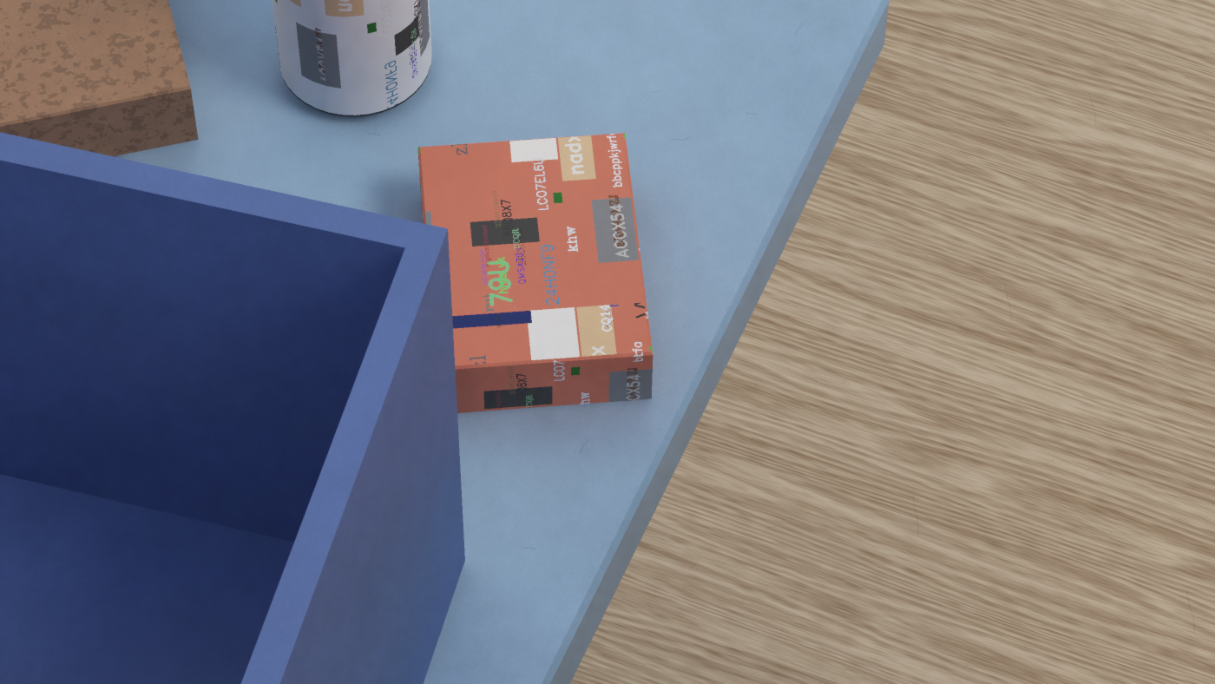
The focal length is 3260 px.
Camera-to-box at (541,271) range? Answer in a sentence.

The camera is 106 cm from the box at (541,271).

Camera-to-surface at (758,569) range? Answer in a sentence.

The camera is 191 cm from the surface at (758,569).

Camera-to-surface at (123,83) range? Answer in a sentence.

The camera is 110 cm from the surface at (123,83).

Camera-to-surface at (241,30) range? Answer in a sentence.

The camera is 115 cm from the surface at (241,30).

Camera-to-surface at (374,89) range? Answer in a sentence.

The camera is 111 cm from the surface at (374,89).

Camera-to-surface at (1119,196) range? Answer in a sentence.

The camera is 207 cm from the surface at (1119,196).

